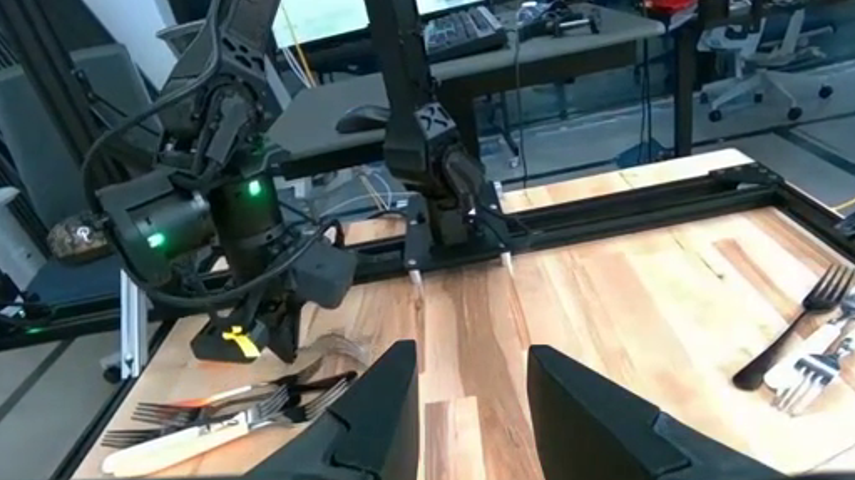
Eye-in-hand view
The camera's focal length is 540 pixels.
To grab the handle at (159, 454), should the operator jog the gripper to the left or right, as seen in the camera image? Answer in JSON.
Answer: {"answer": "left"}
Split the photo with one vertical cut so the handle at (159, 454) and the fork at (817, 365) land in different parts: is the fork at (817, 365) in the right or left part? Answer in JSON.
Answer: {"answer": "right"}
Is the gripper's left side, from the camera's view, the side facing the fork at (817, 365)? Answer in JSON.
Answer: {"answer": "no"}
